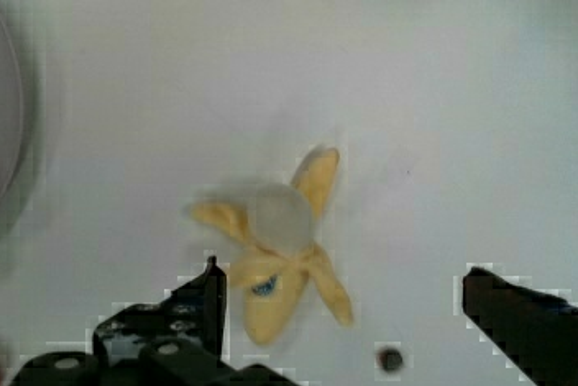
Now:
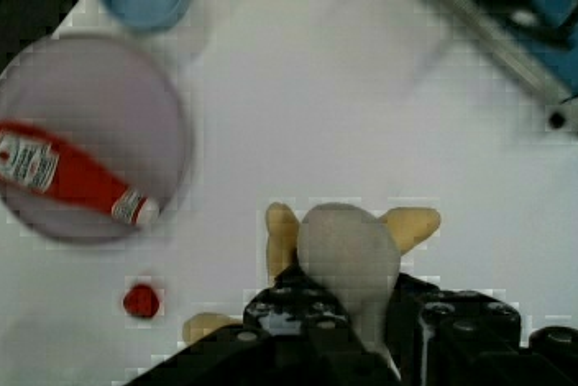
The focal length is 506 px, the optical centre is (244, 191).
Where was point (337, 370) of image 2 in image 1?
on the gripper
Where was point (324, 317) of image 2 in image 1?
on the gripper
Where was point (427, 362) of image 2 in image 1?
on the gripper
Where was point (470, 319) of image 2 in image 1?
on the gripper
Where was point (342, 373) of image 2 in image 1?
on the gripper
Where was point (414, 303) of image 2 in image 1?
on the gripper
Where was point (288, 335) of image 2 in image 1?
on the gripper
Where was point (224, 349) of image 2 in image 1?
on the gripper
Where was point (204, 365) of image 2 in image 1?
on the gripper
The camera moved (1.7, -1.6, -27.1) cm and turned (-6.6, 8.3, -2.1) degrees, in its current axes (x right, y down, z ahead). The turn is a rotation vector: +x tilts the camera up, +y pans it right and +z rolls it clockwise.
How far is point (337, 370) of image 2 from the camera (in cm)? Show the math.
Match in image 1: it moves with the camera, so can't triangulate
Depth by eye ≈ 8.6 cm
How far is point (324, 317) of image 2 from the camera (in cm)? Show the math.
Match in image 1: it moves with the camera, so can't triangulate
Depth by eye ≈ 11.9 cm
